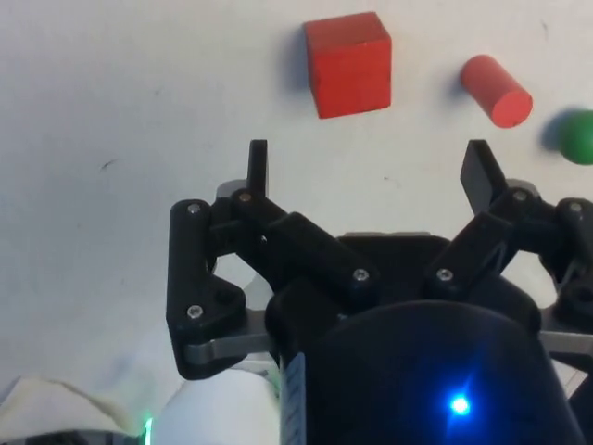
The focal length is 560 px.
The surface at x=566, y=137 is 1.5 centimeters above the table.
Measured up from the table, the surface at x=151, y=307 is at 0.0 centimeters.
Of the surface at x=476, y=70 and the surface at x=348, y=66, the surface at x=348, y=66 is higher.
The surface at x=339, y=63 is 4.9 centimeters above the table.
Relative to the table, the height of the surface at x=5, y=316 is 0.0 centimeters.
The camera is 38.7 centimeters above the table.
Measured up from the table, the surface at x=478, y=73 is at 2.0 centimeters.
